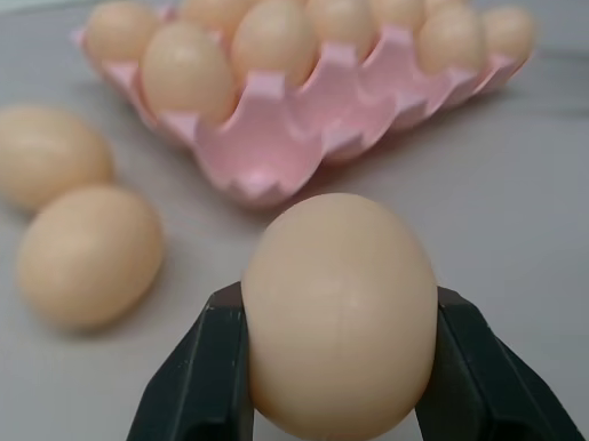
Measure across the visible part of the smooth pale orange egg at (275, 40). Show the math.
Actual size ≈ 3.9 cm
Edge pixels: (234, 40), (318, 42)
Size in the image = √((318 − 234)² + (42 − 40)²) = 84 px
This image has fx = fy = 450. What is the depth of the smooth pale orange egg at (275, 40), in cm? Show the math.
Distance = focal length × actual size ÷ size in the image = 450 × 3.9 ÷ 84 = 20.9 cm
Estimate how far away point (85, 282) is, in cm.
12.6
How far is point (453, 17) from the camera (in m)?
0.23
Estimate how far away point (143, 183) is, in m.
0.19
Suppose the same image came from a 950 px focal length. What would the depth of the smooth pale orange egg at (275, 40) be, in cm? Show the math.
Distance = focal length × actual size ÷ size in the image = 950 × 3.9 ÷ 84 = 44.1 cm
